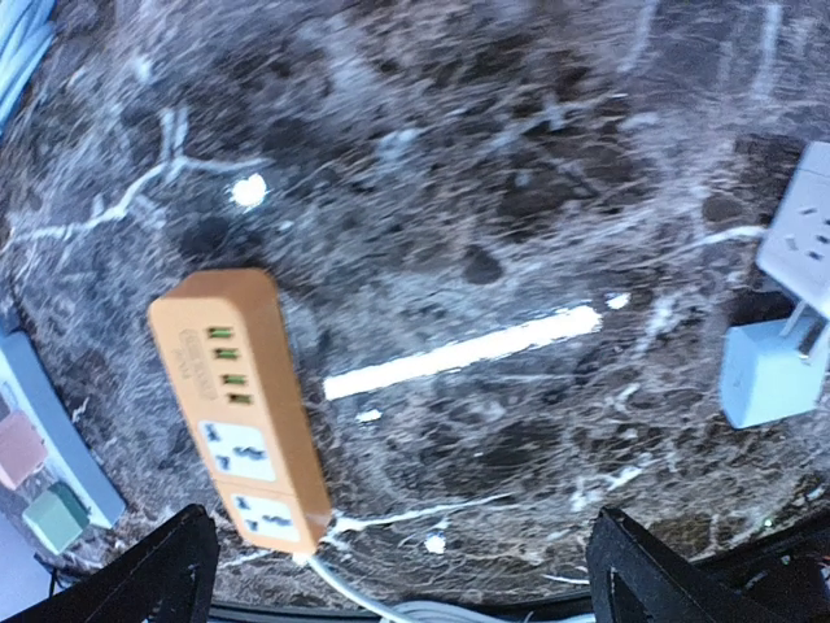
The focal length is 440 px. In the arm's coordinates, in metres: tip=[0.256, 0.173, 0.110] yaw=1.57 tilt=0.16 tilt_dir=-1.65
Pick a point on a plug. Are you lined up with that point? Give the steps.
Plug: at (217, 327)
Where the gripper would land: (443, 339)
Offset right in the image ≈ -0.085 m
Offset up in the image ≈ 0.014 m
Image right, in the arm's axes = (cos(yaw), sin(yaw)) = (cos(1.57), sin(1.57)) = (0.001, 1.000)
Image up, in the arm's axes = (-sin(yaw), cos(yaw)) = (-1.000, 0.001)
Move = offset right * image right + offset up * image up = -0.085 * (0.001, 1.000) + 0.014 * (-1.000, 0.001) = (-0.014, -0.085) m
New position = tip + move = (0.256, 0.173) + (-0.014, -0.085) = (0.242, 0.088) m
Distance to move = sqrt((-0.014)^2 + (-0.085)^2) = 0.086 m
Lined up (within 0.02 m)? 0.086 >= 0.02, so no
